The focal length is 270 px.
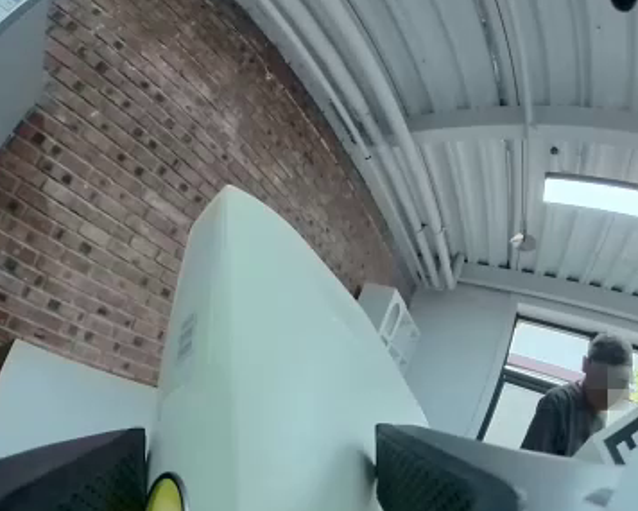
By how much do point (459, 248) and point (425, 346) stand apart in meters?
1.118

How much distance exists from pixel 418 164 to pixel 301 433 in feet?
6.240

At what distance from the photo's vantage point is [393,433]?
7.9 cm

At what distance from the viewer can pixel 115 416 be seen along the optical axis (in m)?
0.688

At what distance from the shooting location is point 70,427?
51.5 centimetres

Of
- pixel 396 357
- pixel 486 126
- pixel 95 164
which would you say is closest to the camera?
pixel 95 164

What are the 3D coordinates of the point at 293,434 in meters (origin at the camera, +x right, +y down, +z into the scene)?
(-0.007, 0.056, 0.073)

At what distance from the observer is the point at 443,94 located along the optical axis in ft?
5.438

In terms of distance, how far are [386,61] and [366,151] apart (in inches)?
23.45

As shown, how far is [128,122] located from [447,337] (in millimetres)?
3034

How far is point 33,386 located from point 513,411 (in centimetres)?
345.0

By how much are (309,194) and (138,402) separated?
4.647ft

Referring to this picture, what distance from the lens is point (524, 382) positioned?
223.4cm

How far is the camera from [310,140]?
5.354ft

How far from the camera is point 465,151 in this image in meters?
1.957

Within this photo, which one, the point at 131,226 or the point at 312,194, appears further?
the point at 312,194

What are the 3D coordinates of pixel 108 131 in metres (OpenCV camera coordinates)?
(-0.748, -0.495, 0.802)

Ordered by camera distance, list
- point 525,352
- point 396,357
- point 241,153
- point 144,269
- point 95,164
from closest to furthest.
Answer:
1. point 95,164
2. point 144,269
3. point 241,153
4. point 396,357
5. point 525,352

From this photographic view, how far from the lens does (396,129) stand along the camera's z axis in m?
1.571

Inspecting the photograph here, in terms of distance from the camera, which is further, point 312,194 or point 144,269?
point 312,194

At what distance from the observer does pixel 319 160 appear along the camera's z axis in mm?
1707

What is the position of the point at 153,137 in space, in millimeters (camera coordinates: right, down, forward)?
(-635, -497, 938)

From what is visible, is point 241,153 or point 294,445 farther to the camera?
point 241,153
